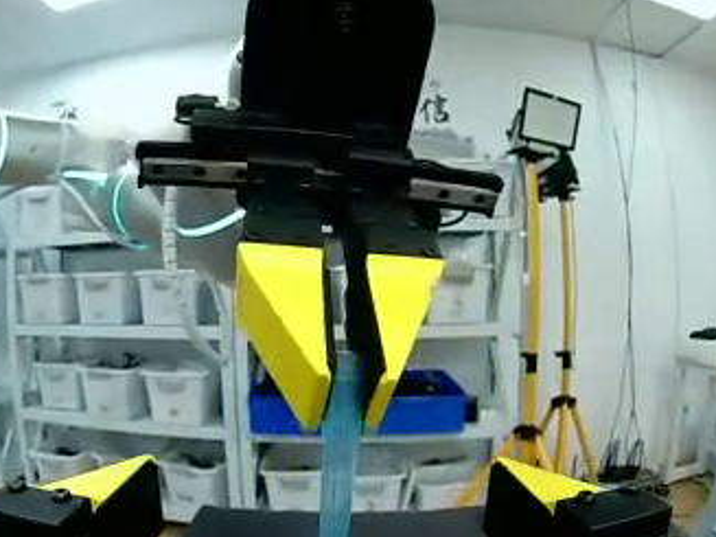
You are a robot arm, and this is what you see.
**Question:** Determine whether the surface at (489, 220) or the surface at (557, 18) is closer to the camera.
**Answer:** The surface at (489, 220)

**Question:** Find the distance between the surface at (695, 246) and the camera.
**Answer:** About 2.32 meters

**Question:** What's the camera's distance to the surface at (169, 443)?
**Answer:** About 2.05 meters

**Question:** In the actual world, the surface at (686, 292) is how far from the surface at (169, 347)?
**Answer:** About 3.01 meters

